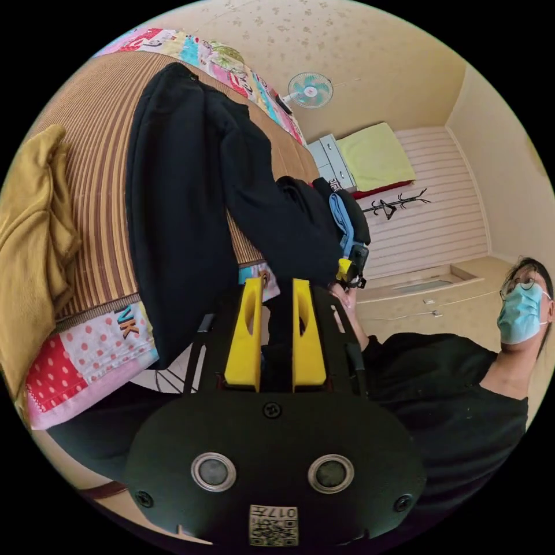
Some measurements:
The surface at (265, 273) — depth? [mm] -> 423 millimeters
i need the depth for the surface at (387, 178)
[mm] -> 1775 millimeters
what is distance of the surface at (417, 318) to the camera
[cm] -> 109.1 centimeters
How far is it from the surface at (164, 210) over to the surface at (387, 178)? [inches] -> 107.9 inches
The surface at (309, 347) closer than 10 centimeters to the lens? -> Yes
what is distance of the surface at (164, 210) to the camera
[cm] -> 18.5 centimeters
